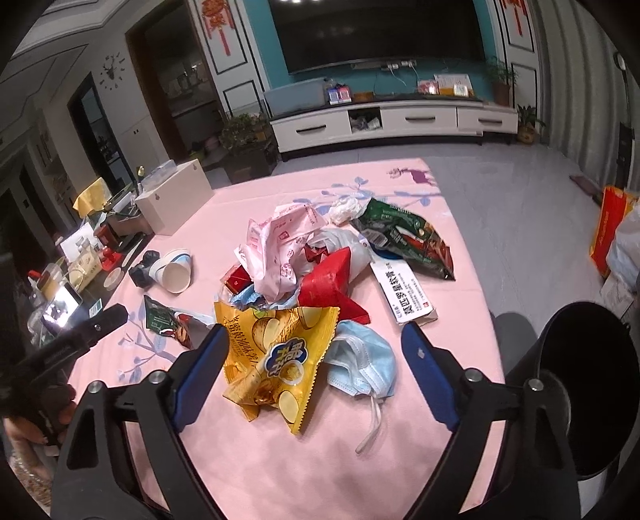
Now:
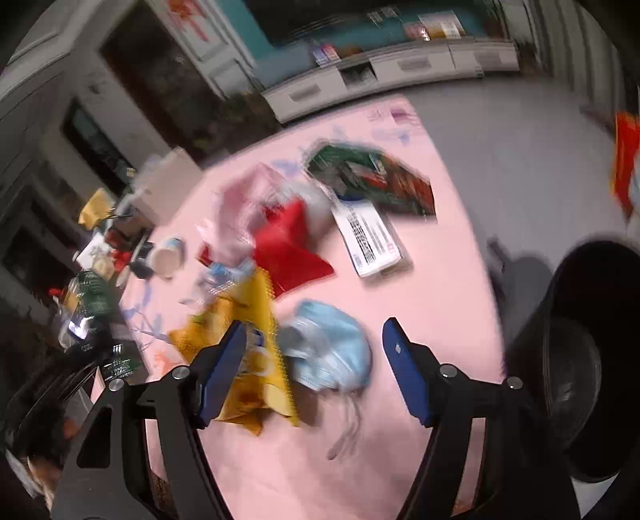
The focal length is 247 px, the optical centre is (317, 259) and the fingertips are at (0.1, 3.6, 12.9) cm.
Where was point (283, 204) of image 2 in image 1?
[328, 248]
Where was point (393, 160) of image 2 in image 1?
[432, 226]
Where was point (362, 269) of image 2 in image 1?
[401, 318]
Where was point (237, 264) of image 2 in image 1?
[279, 298]
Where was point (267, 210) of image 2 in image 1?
[309, 251]
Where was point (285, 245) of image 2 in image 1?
[332, 289]
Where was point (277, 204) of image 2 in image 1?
[323, 248]
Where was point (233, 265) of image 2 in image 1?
[275, 299]
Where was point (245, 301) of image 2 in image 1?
[310, 325]
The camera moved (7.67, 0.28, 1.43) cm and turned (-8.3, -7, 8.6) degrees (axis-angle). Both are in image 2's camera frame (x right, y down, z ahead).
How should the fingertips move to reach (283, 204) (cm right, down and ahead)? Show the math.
Match in image 1: (328, 248)
Lens distortion: small
Corrected for the turn = (328, 248) rotated by (8.3, 7, -8.6) degrees = (354, 207)
Disparity in x = 354 − 283 = 71 px
Pixels from centre = 354 − 317 = 37 px
Depth = (focal length × move right − pixels from centre × move ahead) ÷ disparity = (247 × 7.67 − 37 × 1.43) ÷ 71 = (1894.49 − 52.91) ÷ 71 = 1841.58 ÷ 71 = 25.9 cm
Right of the camera ≈ -3.6 cm
Down from the camera ≈ -6.0 cm
From the fingertips = (right, down, depth) − fingertips = (-3.6, -6.0, 25.9) − (0.1, 3.6, 12.9) = (-3.7, -9.6, 13.0) cm
Between the fingers? no
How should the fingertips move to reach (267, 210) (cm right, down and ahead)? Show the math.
Match in image 1: (309, 251)
Lens distortion: small
Corrected for the turn = (309, 251) rotated by (8.3, 7, -8.6) degrees = (335, 214)
Disparity in x = 335 − 267 = 68 px
Pixels from centre = 335 − 317 = 18 px
Depth = (focal length × move right − pixels from centre × move ahead) ÷ disparity = (247 × 7.67 − 18 × 1.43) ÷ 68 = (1894.49 − 25.74) ÷ 68 = 1868.75 ÷ 68 = 27.5 cm
Right of the camera ≈ -5.7 cm
Down from the camera ≈ -5.7 cm
From the fingertips = (right, down, depth) − fingertips = (-5.7, -5.7, 27.5) − (0.1, 3.6, 12.9) = (-5.8, -9.3, 14.6) cm
Between the fingers? no
